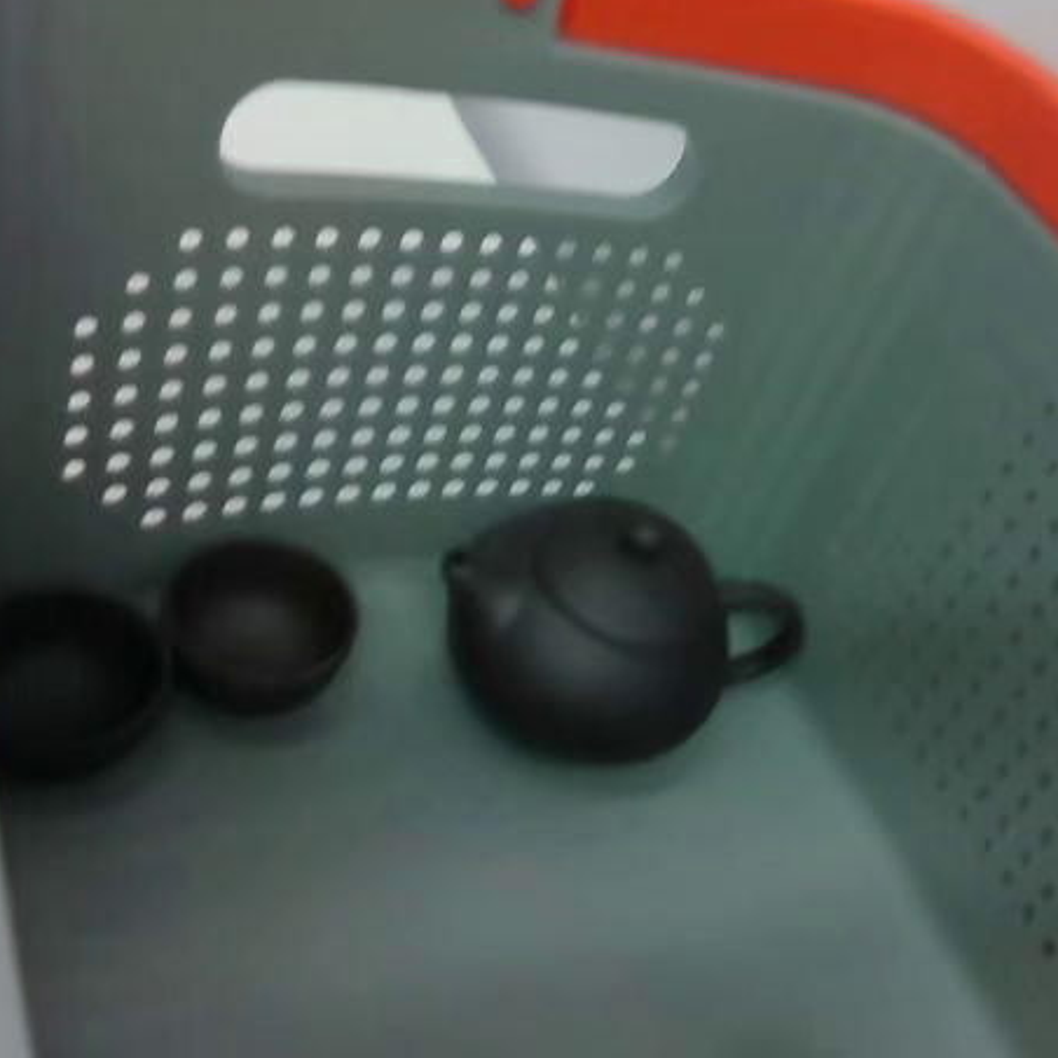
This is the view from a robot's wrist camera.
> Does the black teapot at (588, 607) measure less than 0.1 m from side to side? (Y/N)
Y.
